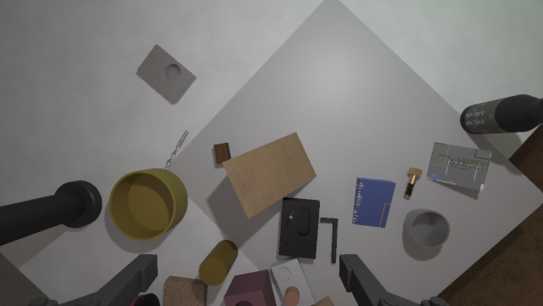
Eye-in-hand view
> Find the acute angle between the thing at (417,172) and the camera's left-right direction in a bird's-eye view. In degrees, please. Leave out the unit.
74
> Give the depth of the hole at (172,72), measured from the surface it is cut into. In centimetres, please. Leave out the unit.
1.3
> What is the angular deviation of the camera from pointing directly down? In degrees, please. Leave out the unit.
6
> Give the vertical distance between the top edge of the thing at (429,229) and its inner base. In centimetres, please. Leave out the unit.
4.5
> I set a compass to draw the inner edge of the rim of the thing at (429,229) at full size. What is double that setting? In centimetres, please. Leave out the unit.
5.5
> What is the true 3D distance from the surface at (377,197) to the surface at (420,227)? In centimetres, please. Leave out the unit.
9.6
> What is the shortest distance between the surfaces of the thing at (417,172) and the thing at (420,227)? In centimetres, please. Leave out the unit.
2.2
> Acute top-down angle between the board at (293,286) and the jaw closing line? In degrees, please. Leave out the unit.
67
